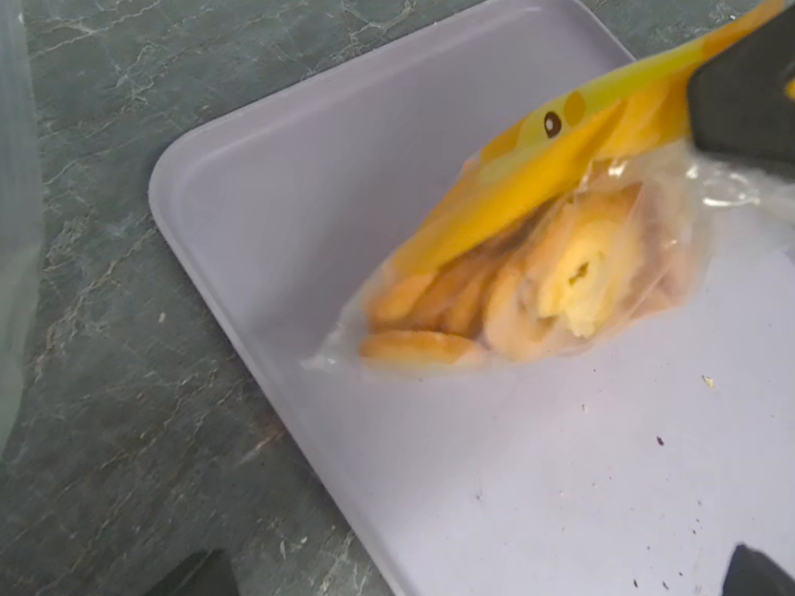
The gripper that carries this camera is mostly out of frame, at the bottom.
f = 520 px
- How far sideways must you move the gripper to be aligned with the tray at (528,484) (centimeters)? Format: JSON Positive means right.
- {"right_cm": 2.3}
- Estimate how much forward motion is left before the fingertips draw level with the tray at (528,484). Give it in centimeters. Format: JSON
- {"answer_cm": 9.9}
